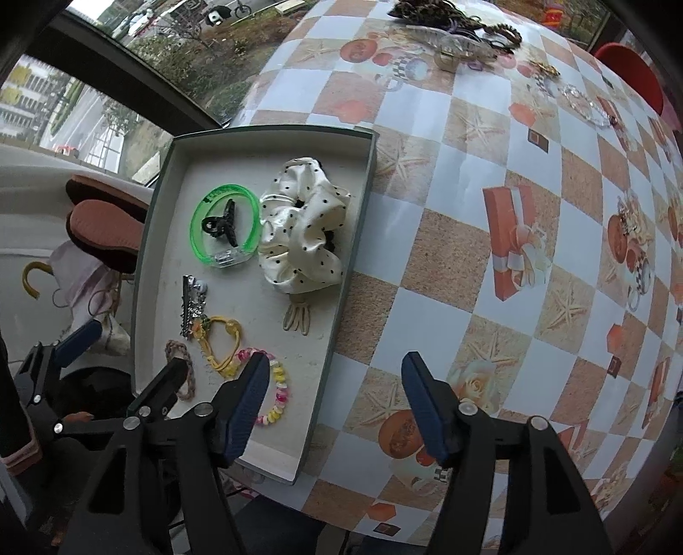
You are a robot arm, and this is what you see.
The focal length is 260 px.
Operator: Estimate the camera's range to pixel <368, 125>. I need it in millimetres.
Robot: ~201 mm
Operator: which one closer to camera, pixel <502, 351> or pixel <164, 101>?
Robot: Pixel <502, 351>
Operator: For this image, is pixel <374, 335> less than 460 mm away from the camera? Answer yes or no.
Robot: Yes
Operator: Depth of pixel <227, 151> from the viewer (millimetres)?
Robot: ~222 mm
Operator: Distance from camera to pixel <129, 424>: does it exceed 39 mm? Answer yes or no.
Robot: Yes
